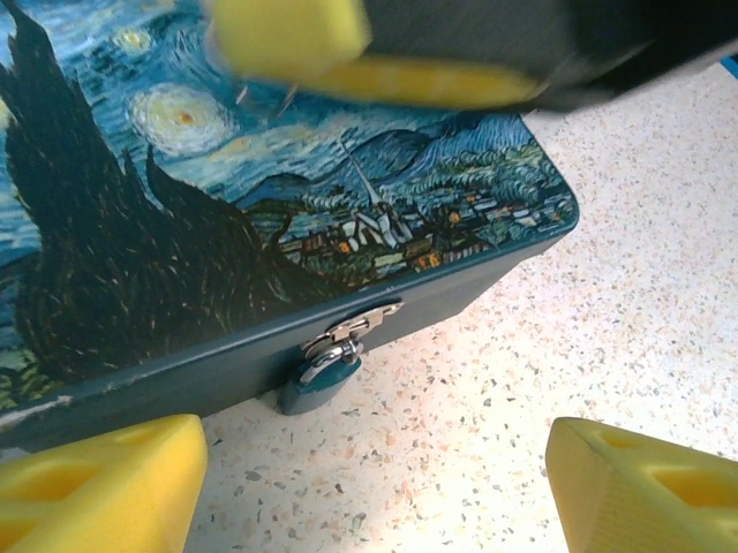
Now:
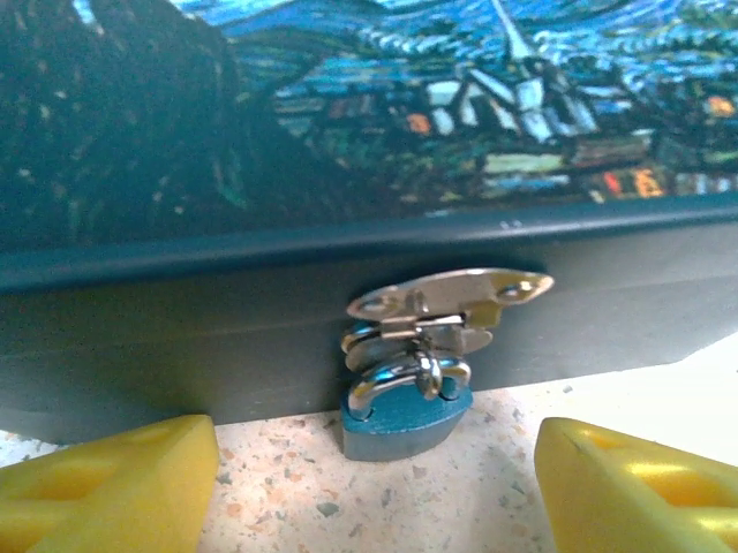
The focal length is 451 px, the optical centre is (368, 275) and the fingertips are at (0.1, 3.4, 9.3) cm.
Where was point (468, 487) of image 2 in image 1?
[350, 402]
